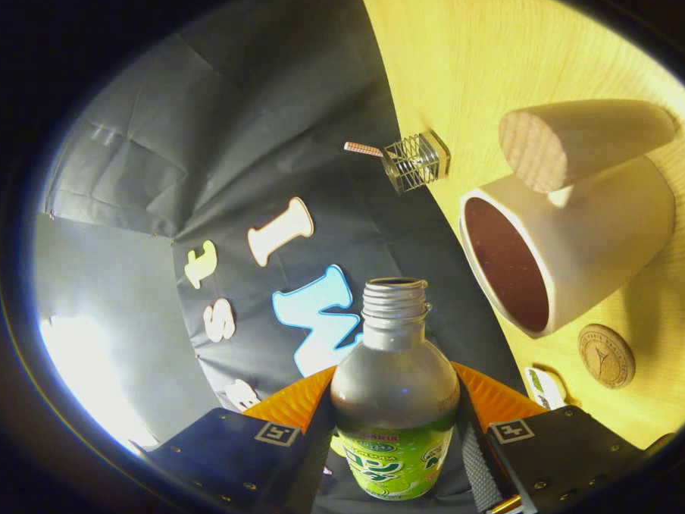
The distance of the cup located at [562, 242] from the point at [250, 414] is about 14.5cm.
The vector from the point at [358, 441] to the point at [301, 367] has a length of 75.5cm.
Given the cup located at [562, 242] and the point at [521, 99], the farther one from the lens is the point at [521, 99].
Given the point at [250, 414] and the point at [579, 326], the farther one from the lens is the point at [579, 326].
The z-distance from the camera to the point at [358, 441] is 9.0cm.
